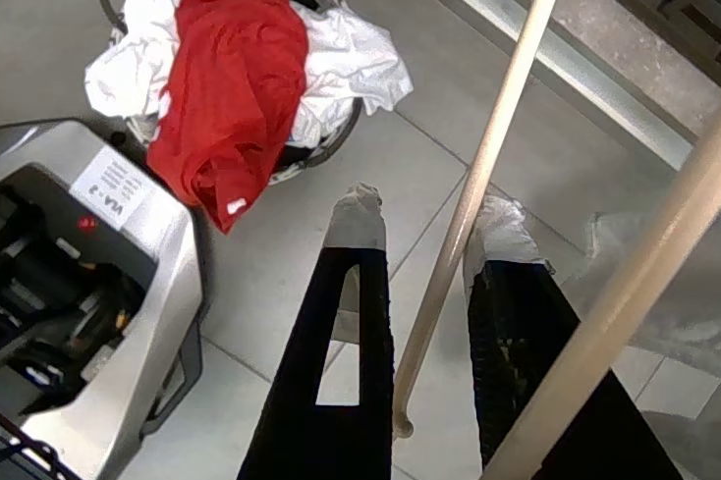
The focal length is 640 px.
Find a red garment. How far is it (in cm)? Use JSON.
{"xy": [238, 70], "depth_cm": 94.3}
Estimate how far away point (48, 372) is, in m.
1.134
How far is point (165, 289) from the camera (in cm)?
109.0
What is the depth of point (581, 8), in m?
1.124
